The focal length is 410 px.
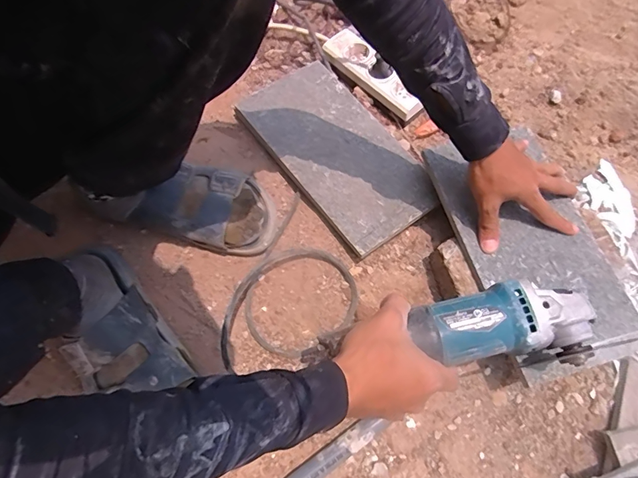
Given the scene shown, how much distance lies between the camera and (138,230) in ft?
1.796

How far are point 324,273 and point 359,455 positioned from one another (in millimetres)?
212

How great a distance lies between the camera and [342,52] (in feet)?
2.156

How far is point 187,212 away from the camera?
0.493 meters

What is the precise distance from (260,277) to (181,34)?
0.323m

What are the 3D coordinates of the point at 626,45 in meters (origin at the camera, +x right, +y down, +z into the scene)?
(0.476, -0.300, 0.615)

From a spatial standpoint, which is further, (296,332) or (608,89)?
(608,89)

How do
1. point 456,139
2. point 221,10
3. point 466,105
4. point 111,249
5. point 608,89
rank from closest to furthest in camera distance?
point 221,10
point 466,105
point 456,139
point 111,249
point 608,89

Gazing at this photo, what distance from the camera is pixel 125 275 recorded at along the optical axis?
20.14 inches

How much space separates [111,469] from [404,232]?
42.4 centimetres

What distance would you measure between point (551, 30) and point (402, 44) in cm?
46.9

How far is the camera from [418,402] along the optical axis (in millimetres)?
328

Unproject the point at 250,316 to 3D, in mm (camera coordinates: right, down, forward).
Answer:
(-82, 93, 497)

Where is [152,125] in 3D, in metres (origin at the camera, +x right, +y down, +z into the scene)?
(-0.134, -0.091, 0.335)

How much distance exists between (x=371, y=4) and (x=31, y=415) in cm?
36.7

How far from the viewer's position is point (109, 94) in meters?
0.302

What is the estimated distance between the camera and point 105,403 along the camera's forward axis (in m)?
0.240

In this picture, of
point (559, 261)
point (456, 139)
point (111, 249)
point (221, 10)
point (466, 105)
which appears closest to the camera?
point (221, 10)

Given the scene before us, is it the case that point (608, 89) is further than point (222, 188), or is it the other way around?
point (608, 89)

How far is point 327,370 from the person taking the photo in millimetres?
289

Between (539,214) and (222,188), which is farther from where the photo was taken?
(222,188)

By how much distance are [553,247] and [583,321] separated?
0.136m

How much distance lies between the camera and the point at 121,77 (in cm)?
28.3
